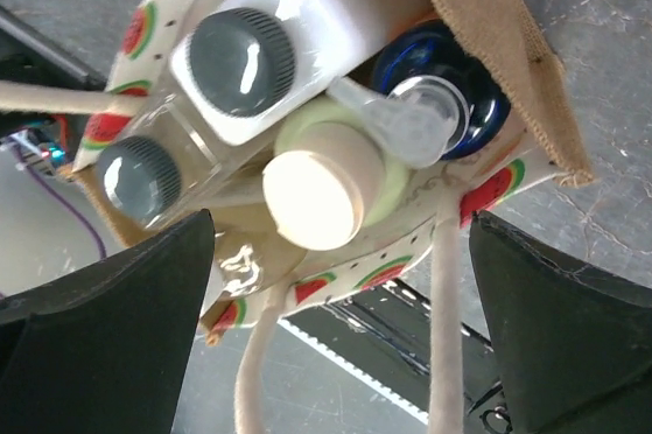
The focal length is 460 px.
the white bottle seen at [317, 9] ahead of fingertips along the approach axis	5 centimetres
